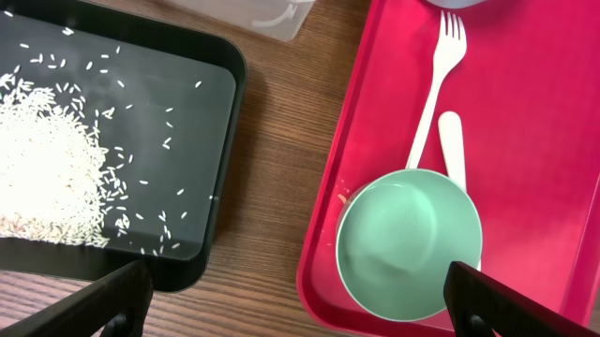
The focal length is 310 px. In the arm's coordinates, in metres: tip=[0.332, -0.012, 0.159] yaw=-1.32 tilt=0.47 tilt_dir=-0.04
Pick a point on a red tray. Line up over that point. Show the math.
Red tray: pixel (521, 87)
Where the gripper would land: (271, 205)
Offset right in the image ≈ 0.243 m
Offset up in the image ≈ 0.114 m
Image right, in the arm's axes = (cos(yaw), sin(yaw)) = (cos(-1.32), sin(-1.32)) = (0.248, -0.969)
Image up, in the arm's axes = (-sin(yaw), cos(yaw)) = (0.969, 0.248)
Move = offset right × image right + offset up × image up = 0.243 × (0.248, -0.969) + 0.114 × (0.969, 0.248) = (0.171, -0.207) m
Goal = tip + move = (0.332, -0.012) + (0.171, -0.207) = (0.503, -0.219) m
Distance to move = √(0.171² + (-0.207)²) = 0.268 m
Lined up to begin with (within 0.02 m)? 0.268 ≥ 0.02, so no
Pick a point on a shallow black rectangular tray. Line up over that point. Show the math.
Shallow black rectangular tray: pixel (40, 257)
Where the gripper would land: (271, 205)
Offset right in the image ≈ -0.170 m
Offset up in the image ≈ -0.034 m
Image right, in the arm's axes = (cos(yaw), sin(yaw)) = (cos(-1.32), sin(-1.32)) = (0.248, -0.969)
Image up, in the arm's axes = (-sin(yaw), cos(yaw)) = (0.969, 0.248)
Move = offset right × image right + offset up × image up = -0.170 × (0.248, -0.969) + (-0.034) × (0.969, 0.248) = (-0.075, 0.156) m
Goal = tip + move = (0.332, -0.012) + (-0.075, 0.156) = (0.257, 0.144) m
Distance to move = √((-0.075)² + 0.156²) = 0.173 m
Lined up to begin with (within 0.02 m)? 0.173 ≥ 0.02, so no
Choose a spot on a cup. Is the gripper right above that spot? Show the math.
Cup: pixel (409, 227)
Where the gripper would land: (271, 205)
Offset right in the image ≈ 0.125 m
Offset up in the image ≈ -0.021 m
Image right, in the arm's axes = (cos(yaw), sin(yaw)) = (cos(-1.32), sin(-1.32)) = (0.248, -0.969)
Image up, in the arm's axes = (-sin(yaw), cos(yaw)) = (0.969, 0.248)
Move = offset right × image right + offset up × image up = 0.125 × (0.248, -0.969) + (-0.021) × (0.969, 0.248) = (0.011, -0.126) m
Goal = tip + move = (0.332, -0.012) + (0.011, -0.126) = (0.343, -0.138) m
Distance to move = √(0.011² + (-0.126)²) = 0.126 m
Lined up (within 0.02 m)? 0.126 ≥ 0.02, so no
